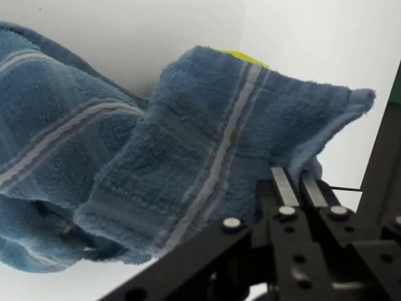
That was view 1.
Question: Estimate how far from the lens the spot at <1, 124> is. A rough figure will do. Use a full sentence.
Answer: The spot at <1, 124> lies at roughly 19 cm from the camera.

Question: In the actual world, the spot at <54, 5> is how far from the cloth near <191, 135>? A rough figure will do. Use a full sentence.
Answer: In the real scene, the spot at <54, 5> and the cloth near <191, 135> are separated by 20 cm, point to point.

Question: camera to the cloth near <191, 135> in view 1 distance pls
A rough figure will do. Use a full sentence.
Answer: The distance between the lens and the cloth near <191, 135> in view 1 is 18 cm.

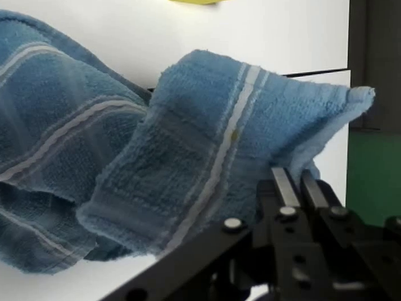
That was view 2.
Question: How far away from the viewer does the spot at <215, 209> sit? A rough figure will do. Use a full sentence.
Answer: The camera sees the spot at <215, 209> at a depth of 17 cm.

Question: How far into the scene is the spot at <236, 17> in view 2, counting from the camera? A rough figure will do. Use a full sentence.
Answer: The distance between the lens and the spot at <236, 17> in view 2 is 45 cm.

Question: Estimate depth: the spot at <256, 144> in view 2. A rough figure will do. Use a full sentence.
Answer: The camera sees the spot at <256, 144> in view 2 at a depth of 17 cm.

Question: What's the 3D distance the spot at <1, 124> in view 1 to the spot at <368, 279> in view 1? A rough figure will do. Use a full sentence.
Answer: The direct distance between the spot at <1, 124> in view 1 and the spot at <368, 279> in view 1 works out to 18 cm.

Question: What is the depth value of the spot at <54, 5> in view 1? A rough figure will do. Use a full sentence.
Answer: The range from the camera to the spot at <54, 5> in view 1 is 30 cm.

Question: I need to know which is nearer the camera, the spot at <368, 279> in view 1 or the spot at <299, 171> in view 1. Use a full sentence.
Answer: Looking at the spot at <368, 279> in view 1 and the spot at <299, 171> in view 1, the camera sits closer to the spot at <368, 279> in view 1.

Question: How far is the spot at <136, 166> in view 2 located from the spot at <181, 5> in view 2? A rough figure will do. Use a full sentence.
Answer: The segment joining the spot at <136, 166> in view 2 and the spot at <181, 5> in view 2 has a length of 27 cm.

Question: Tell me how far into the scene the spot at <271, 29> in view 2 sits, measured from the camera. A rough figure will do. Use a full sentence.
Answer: The depth of the spot at <271, 29> in view 2 is 50 cm.

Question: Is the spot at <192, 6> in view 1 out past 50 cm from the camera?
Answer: no

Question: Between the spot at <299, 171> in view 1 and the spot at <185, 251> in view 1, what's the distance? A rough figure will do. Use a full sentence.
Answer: As the crow flies, the spot at <299, 171> in view 1 to the spot at <185, 251> in view 1 is 8 cm.

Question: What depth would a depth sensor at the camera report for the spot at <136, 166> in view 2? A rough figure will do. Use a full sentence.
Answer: The spot at <136, 166> in view 2 appears at a camera distance of 18 cm.

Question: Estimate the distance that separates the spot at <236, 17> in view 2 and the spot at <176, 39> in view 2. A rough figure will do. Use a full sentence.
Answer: Taking depth into account, the spot at <236, 17> in view 2 and the spot at <176, 39> in view 2 are 10 cm apart.

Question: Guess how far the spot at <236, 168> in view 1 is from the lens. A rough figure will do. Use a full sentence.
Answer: Relative to the camera, the spot at <236, 168> in view 1 sits at a depth of 17 cm.

